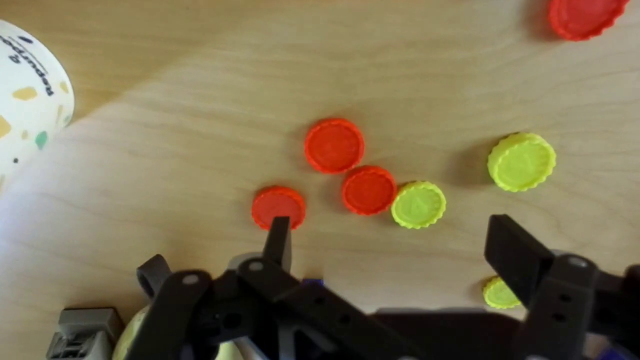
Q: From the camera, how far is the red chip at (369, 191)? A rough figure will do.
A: Approximately 21 centimetres
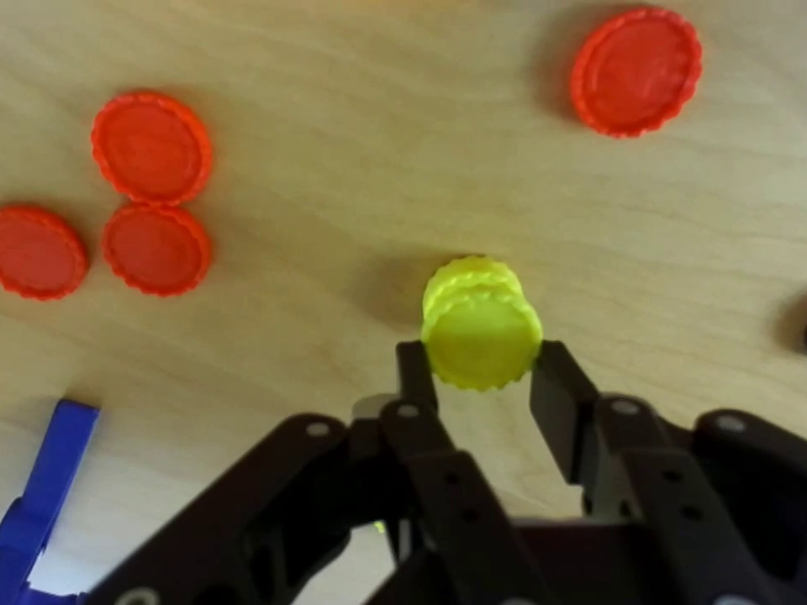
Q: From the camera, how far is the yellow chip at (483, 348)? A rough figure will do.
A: Approximately 16 centimetres
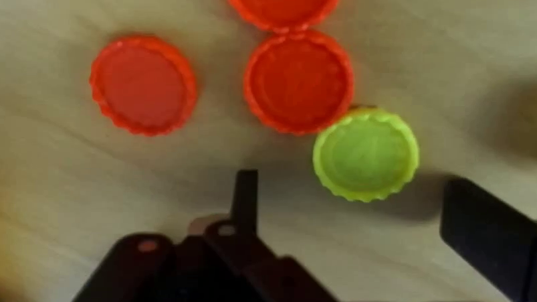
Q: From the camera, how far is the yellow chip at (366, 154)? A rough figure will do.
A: Approximately 15 centimetres
